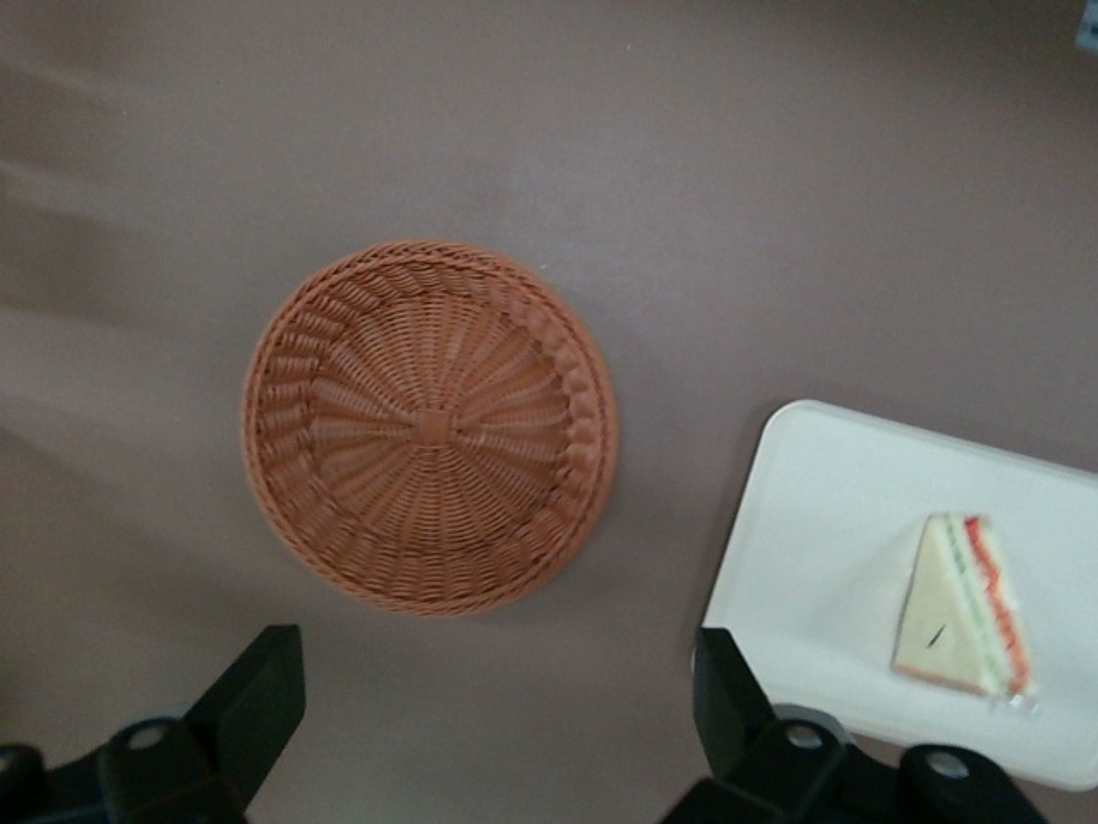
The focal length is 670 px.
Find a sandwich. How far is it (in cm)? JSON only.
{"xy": [965, 601], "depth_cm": 55.4}
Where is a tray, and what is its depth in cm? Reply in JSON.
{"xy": [824, 517], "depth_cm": 55.9}
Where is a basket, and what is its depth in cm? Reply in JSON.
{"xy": [431, 450], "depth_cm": 55.5}
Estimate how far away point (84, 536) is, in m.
0.594
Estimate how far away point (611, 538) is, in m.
0.571
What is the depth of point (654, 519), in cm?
56.8
